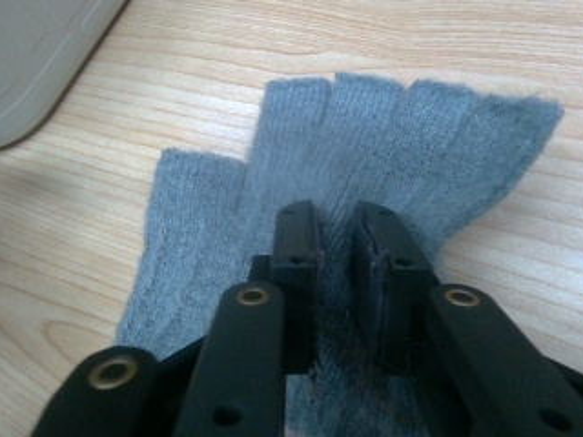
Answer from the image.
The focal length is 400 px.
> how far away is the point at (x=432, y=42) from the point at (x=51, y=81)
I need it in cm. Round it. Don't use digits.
Fifteen centimetres.
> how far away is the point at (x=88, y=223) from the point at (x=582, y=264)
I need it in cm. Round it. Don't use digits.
Sixteen centimetres.
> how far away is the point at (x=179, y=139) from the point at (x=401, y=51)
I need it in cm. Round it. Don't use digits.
Nine centimetres.
